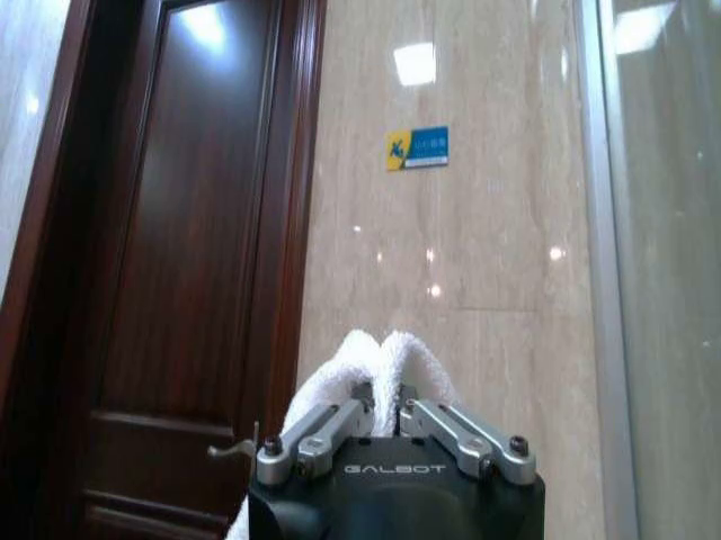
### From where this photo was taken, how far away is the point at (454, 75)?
About 73.3 centimeters.

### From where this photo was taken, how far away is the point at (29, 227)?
About 94.5 centimeters.

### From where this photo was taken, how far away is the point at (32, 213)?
About 95.1 centimeters.

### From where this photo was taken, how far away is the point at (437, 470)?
About 12.3 centimeters.

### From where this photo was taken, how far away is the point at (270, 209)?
About 91.0 centimeters.

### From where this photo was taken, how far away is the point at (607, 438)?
About 52.4 centimeters.

